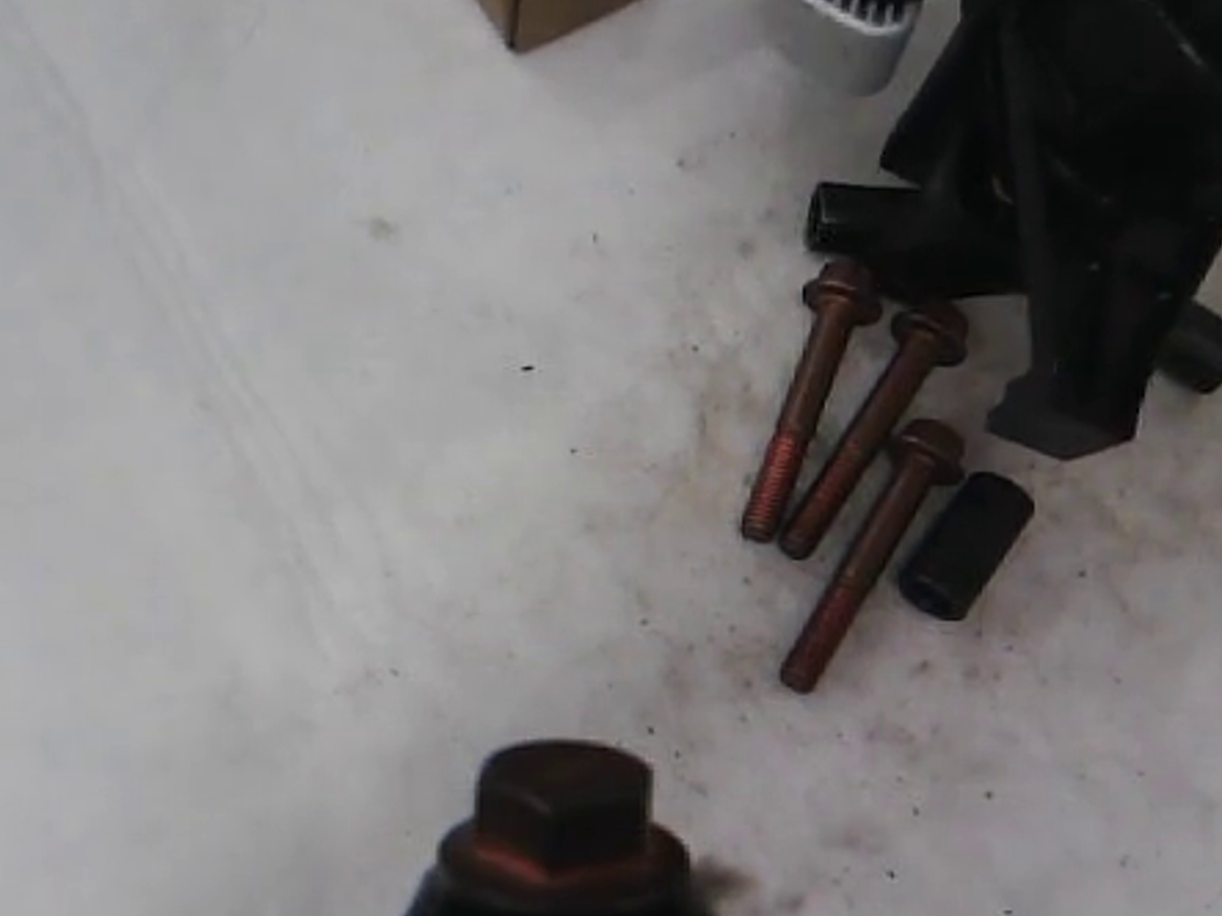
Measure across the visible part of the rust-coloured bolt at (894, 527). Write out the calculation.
Real span ~ 7.3 cm
Edges: (815, 688), (944, 426)
Span in the image = sqrt((944 - 815)**2 + (688 - 426)**2) = 292 px
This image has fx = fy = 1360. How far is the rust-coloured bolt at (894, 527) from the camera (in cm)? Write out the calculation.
Depth = focal length * real span / span in the image = 1360 * 7.3 / 292 = 34.0 cm
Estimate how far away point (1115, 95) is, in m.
0.26
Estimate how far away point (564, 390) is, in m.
0.35
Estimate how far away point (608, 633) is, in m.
0.33
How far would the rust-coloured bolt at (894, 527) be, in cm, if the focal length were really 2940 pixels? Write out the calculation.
Depth = focal length * real span / span in the image = 2940 * 7.3 / 292 = 73.5 cm
